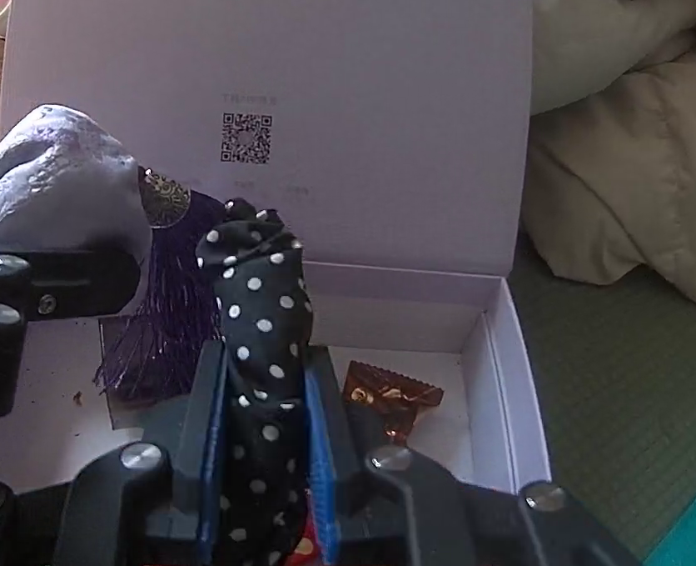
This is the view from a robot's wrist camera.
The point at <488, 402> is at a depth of 0.206 m.
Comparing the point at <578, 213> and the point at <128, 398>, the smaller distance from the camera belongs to the point at <128, 398>.
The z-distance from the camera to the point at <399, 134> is 0.202 m.
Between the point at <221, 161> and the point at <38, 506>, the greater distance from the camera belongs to the point at <221, 161>.
